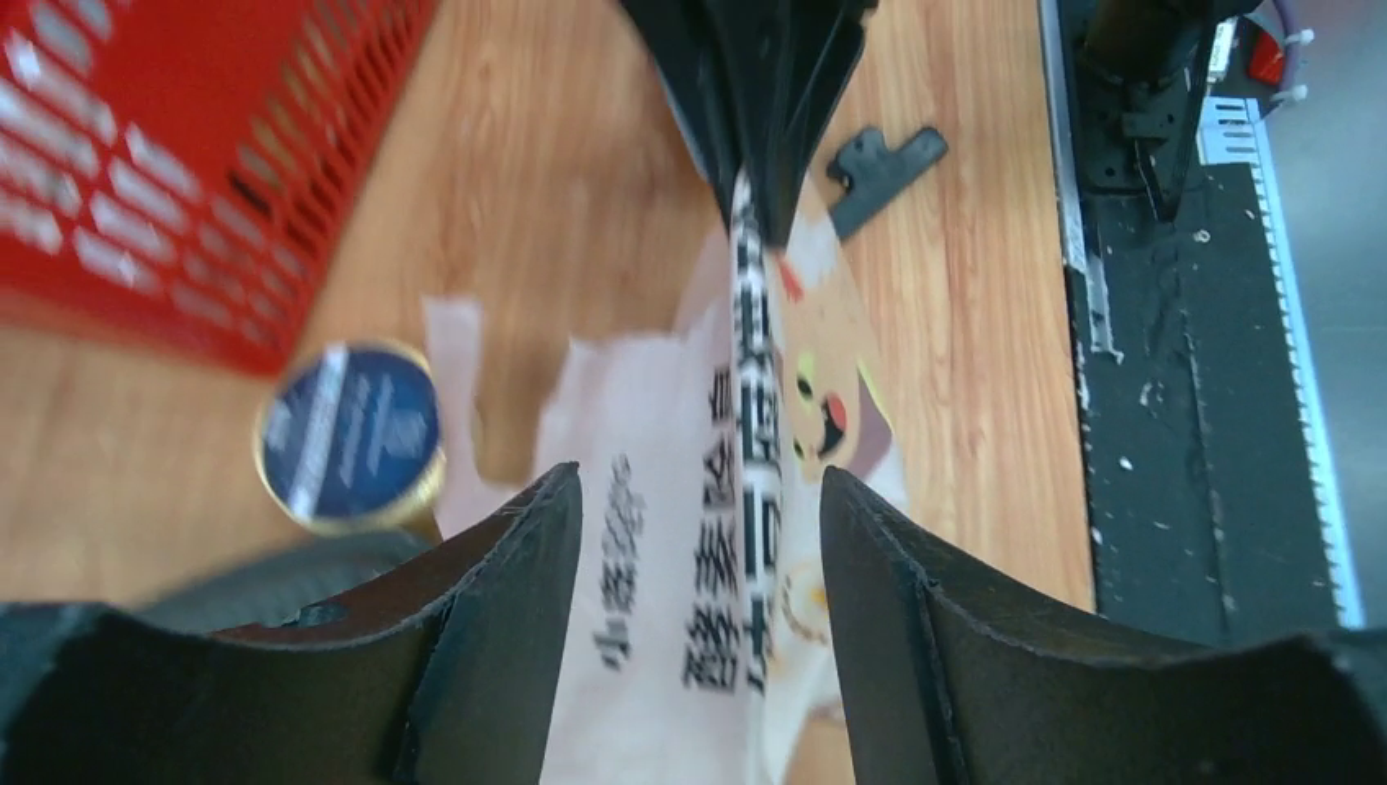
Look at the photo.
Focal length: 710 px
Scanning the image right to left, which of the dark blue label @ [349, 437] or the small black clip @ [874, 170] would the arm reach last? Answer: the dark blue label
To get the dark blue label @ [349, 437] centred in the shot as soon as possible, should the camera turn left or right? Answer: left
